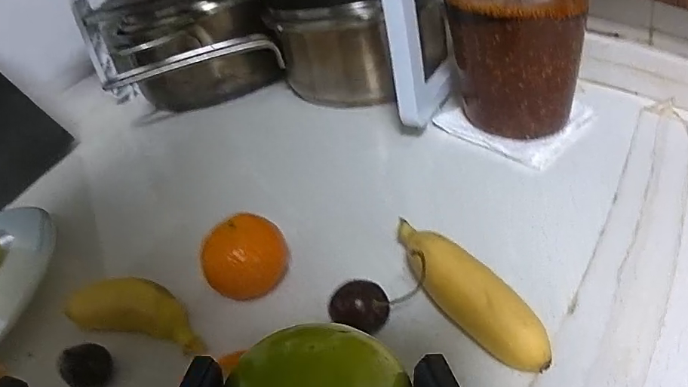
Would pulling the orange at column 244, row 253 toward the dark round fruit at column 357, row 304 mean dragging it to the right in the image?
Yes
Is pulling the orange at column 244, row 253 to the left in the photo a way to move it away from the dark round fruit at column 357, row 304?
Yes
